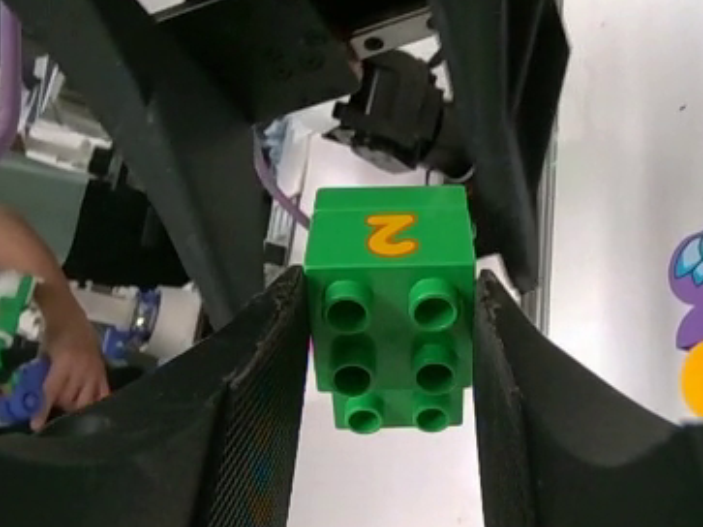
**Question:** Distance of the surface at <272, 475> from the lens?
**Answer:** 11.2 centimetres

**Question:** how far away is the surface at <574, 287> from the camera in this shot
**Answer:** 50.6 centimetres

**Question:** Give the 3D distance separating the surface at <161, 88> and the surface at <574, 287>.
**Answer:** 37.8 centimetres

